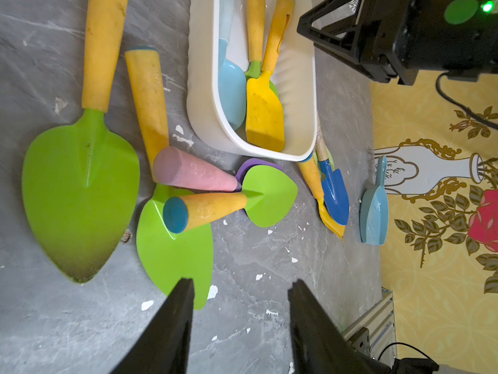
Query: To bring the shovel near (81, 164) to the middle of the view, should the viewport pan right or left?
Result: Left.
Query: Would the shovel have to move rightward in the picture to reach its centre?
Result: Yes.
